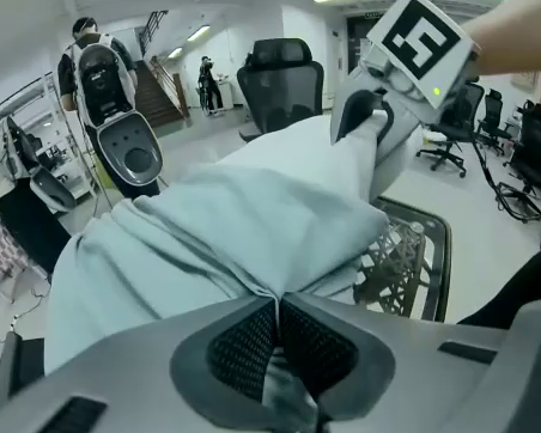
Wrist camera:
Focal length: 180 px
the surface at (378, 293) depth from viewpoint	0.246 m
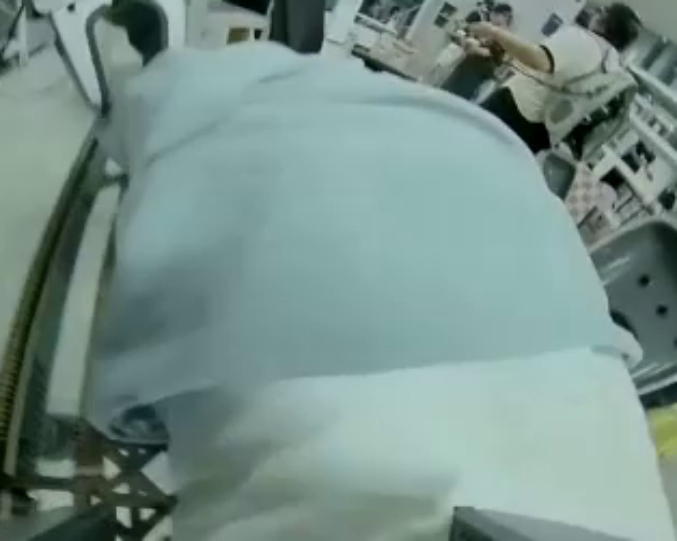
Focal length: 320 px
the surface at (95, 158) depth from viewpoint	0.270 m
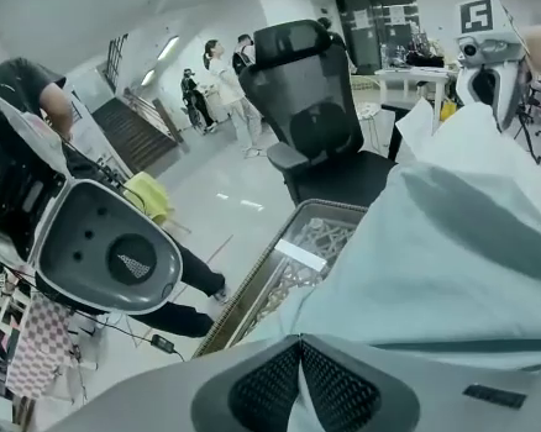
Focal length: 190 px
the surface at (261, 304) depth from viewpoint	0.342 m
